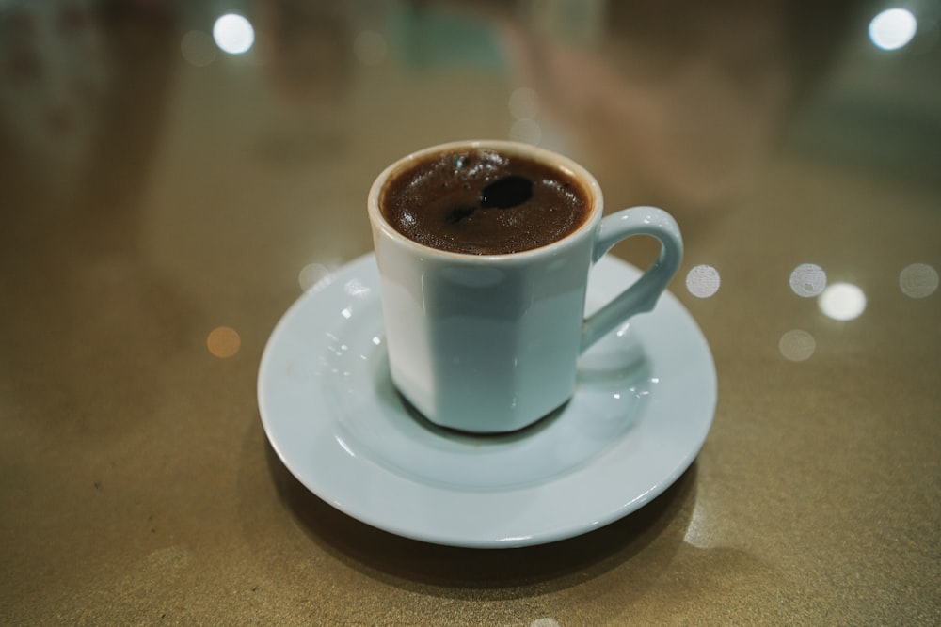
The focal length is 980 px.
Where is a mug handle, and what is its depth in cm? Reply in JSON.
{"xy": [652, 274], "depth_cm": 25.7}
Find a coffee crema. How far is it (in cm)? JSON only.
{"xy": [483, 201], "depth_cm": 25.8}
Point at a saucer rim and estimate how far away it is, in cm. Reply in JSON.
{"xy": [498, 493], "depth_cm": 22.7}
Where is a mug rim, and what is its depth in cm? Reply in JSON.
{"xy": [501, 147], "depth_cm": 27.6}
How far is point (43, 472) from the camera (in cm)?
25.4
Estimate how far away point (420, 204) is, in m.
0.256
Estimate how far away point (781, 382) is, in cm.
28.3
